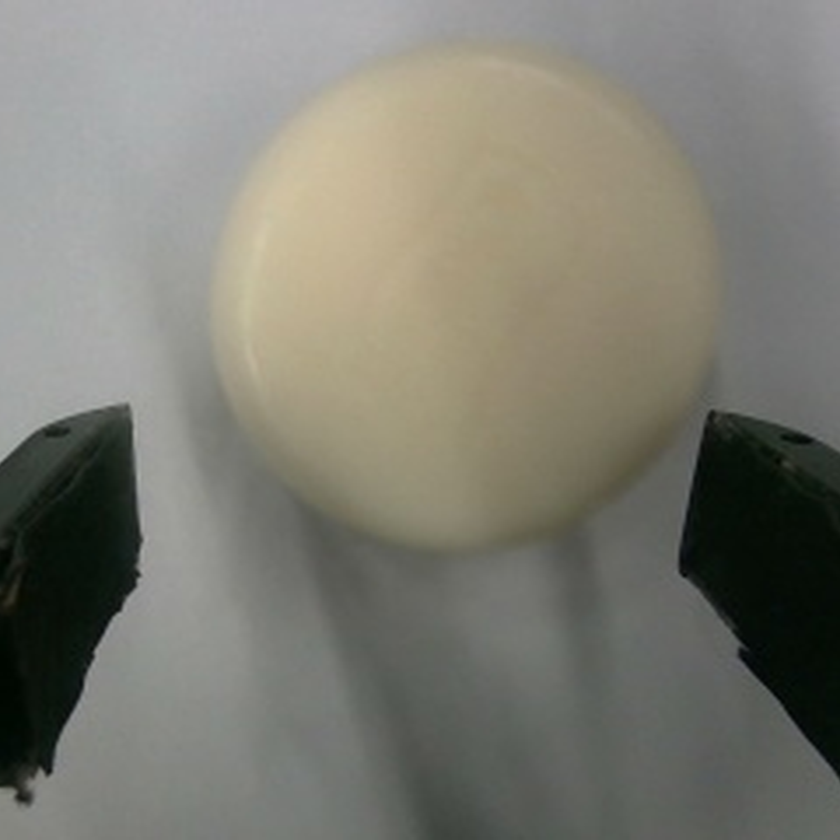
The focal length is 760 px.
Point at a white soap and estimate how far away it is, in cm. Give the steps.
Position in the image: (467, 285)
Edges: (215, 297), (719, 297)
Size in the image = 719 - 215 = 504 px
Real size ≈ 6.3 cm
Distance from the camera = focal length × real size / size in the image = 760 × 6.3 / 504 = 9.5 cm
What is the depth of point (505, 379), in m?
0.09
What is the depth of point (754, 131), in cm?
12.6
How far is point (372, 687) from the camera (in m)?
0.14
